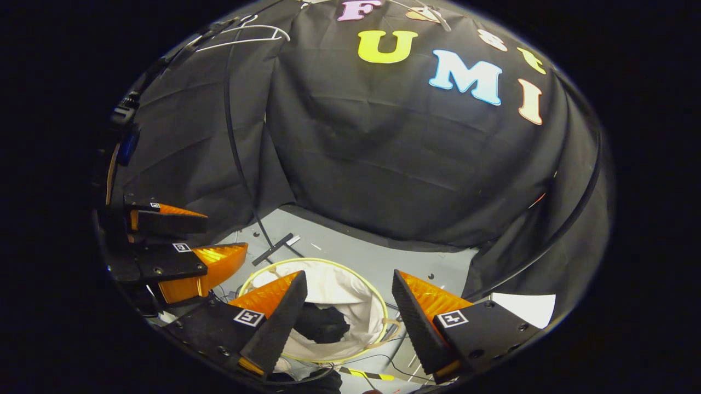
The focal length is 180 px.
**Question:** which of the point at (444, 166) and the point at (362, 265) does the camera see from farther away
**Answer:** The point at (362, 265) is the farther one.

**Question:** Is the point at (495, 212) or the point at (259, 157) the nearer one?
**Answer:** The nearer one is the point at (495, 212).

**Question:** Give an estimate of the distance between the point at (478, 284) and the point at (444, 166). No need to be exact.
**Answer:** Just about 0.77 metres.

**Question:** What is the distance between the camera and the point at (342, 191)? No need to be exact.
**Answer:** I'd estimate 1.01 metres.

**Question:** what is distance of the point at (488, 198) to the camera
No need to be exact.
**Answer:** Depth: 0.73 metres.

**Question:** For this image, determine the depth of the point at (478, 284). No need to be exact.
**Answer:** It's roughly 0.70 metres from the lens.

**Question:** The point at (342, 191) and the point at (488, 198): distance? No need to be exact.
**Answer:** The distance is about 0.83 metres.

